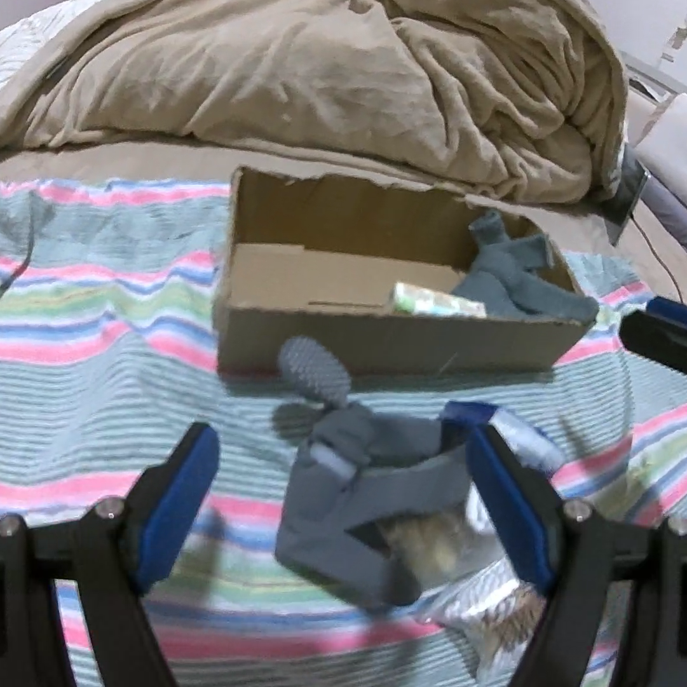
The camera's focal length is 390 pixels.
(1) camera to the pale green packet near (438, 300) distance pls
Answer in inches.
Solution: 9.2 inches from the camera.
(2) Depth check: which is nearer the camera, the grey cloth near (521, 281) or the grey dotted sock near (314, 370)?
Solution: Going with the grey dotted sock.
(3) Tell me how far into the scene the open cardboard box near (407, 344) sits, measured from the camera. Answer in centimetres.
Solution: 21.9 centimetres or so.
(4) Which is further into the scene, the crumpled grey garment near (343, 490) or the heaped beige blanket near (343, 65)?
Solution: the heaped beige blanket
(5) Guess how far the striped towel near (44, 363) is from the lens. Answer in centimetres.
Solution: 20.1 centimetres, roughly.
